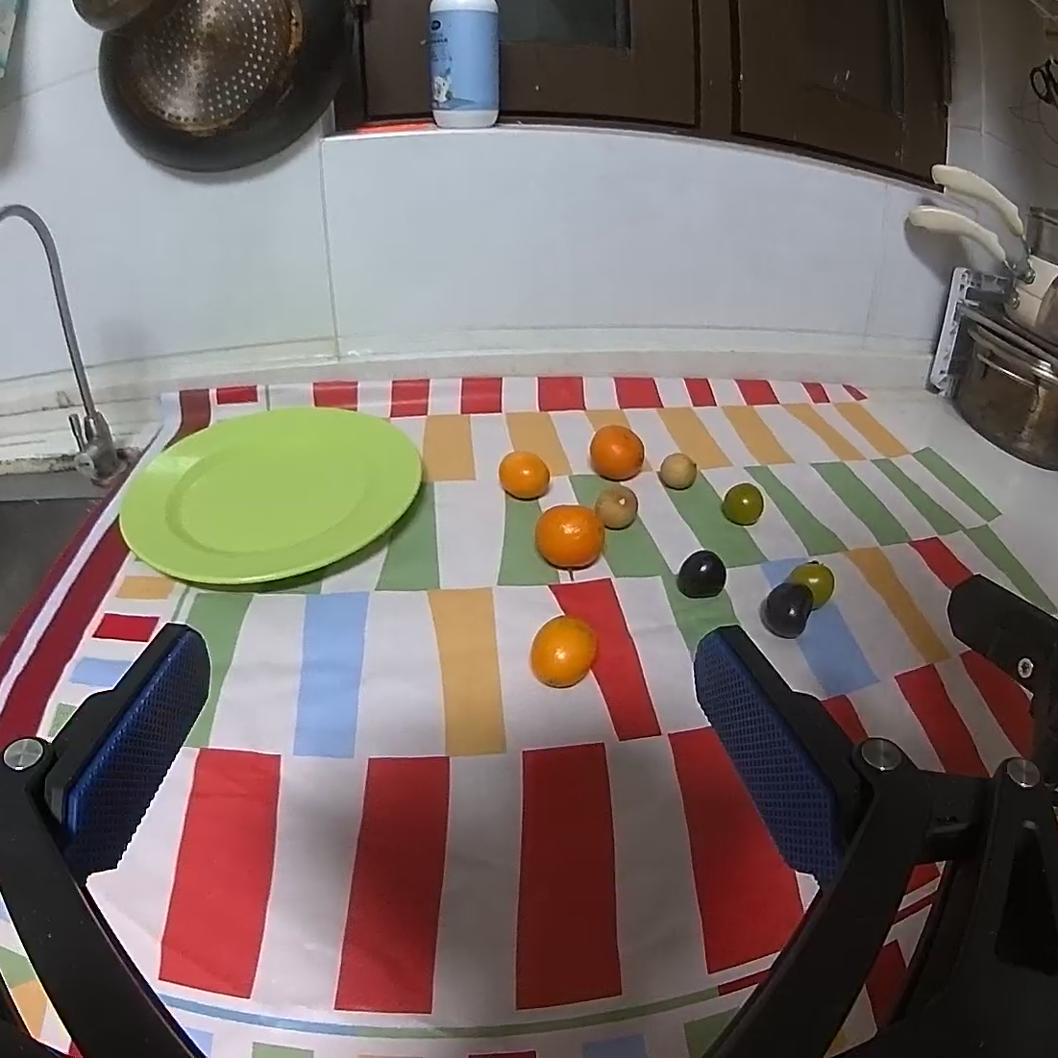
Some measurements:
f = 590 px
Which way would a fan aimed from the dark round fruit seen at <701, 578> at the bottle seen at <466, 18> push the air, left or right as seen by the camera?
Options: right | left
left
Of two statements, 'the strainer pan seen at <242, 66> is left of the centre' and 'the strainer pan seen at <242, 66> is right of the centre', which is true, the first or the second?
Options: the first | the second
the first
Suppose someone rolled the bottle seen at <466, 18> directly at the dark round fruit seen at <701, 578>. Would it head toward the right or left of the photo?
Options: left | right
right
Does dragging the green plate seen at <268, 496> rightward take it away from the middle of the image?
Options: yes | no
no
